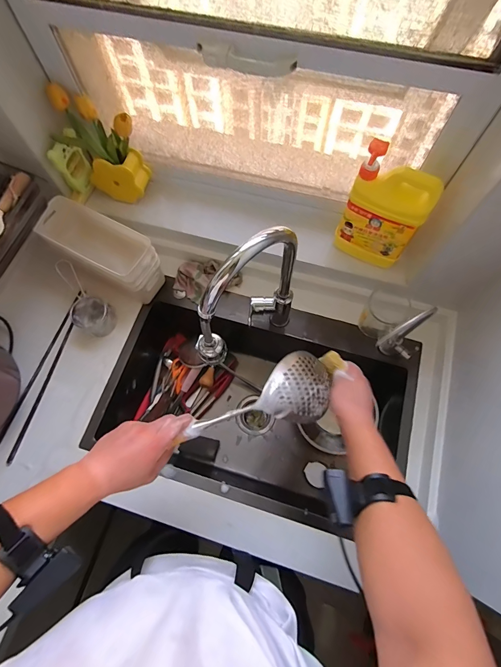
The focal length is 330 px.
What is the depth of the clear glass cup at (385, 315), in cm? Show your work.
Edges: (398, 295), (376, 341)
Physical span ≈ 11.5 cm
Span in pixels = √((398 − 376)² + (341 − 295)²) = 51 px
Distance from the camera = focal length × physical span / span in pixels = 330 × 11.5 / 51 = 74.4 cm
